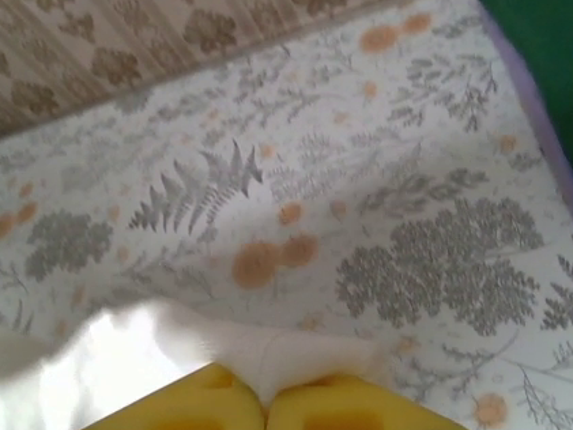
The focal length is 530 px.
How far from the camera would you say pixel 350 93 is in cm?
52.4

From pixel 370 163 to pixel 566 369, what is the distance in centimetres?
21.6

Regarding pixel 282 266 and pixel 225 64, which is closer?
pixel 282 266

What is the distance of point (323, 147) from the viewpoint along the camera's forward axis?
1.654ft

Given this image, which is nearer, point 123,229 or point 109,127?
point 123,229

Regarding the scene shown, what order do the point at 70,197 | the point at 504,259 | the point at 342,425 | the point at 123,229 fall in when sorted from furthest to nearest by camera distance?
the point at 70,197 → the point at 123,229 → the point at 504,259 → the point at 342,425

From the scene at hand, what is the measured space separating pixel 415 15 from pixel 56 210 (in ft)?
1.497

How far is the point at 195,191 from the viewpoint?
0.541 m

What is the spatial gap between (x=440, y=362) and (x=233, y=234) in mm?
212

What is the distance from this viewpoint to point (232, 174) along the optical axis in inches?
20.94

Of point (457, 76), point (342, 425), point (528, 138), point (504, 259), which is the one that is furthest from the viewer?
point (457, 76)

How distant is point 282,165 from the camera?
0.513 m

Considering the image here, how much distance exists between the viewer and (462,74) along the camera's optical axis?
483 millimetres

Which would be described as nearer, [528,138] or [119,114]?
[528,138]

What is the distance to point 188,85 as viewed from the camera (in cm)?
62.9

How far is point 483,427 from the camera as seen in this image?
350mm

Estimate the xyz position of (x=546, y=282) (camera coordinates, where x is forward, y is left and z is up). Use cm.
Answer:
(37.6, -17.8, -4.6)

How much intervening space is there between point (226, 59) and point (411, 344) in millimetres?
406

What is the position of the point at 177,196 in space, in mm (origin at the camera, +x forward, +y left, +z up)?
(547, 113, 19)

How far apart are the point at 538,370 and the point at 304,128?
290 mm

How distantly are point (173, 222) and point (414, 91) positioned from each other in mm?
265

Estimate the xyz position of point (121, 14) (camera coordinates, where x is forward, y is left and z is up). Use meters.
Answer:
(0.599, 0.193, 0.236)

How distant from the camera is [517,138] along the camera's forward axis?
1.422 ft
